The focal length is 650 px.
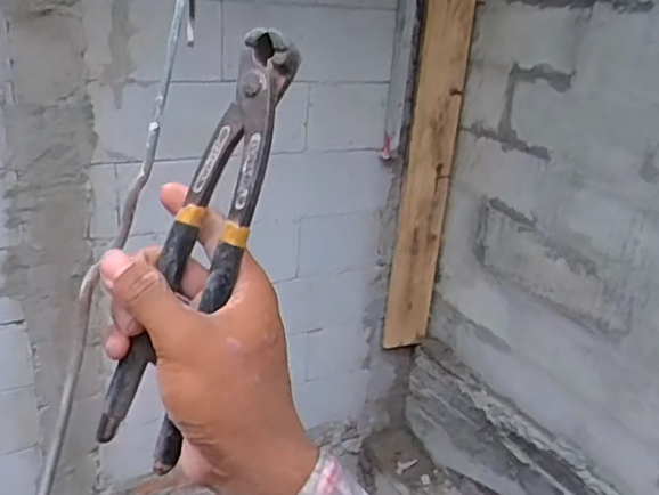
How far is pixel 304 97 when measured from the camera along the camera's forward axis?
2.039 m

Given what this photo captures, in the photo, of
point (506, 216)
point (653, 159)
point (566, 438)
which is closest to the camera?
point (653, 159)

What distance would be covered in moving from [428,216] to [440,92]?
1.515ft

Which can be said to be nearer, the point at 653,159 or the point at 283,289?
the point at 653,159

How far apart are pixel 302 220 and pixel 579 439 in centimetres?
110.8

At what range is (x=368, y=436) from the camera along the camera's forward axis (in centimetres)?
270.7

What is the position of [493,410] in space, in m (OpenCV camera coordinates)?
(0.579, 0.575, 2.308)

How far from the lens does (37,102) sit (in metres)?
1.637

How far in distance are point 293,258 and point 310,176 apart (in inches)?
11.43

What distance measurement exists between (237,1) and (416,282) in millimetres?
1233

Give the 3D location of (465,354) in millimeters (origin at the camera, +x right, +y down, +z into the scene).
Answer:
(514, 402, 2461)

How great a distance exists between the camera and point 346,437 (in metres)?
2.667

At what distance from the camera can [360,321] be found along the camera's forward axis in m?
2.492

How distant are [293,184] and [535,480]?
4.100ft

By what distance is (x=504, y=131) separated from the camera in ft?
7.545

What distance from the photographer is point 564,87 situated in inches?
81.63

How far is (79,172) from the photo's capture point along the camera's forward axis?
5.684 feet

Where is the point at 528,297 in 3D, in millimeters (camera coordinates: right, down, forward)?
(668, 167, 2188)

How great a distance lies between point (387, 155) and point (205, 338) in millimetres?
2075

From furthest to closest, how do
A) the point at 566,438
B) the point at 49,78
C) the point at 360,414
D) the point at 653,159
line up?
the point at 360,414 > the point at 566,438 > the point at 653,159 > the point at 49,78

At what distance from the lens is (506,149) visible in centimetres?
227.1

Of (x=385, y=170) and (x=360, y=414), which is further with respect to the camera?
(x=360, y=414)

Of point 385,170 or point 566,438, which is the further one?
point 385,170
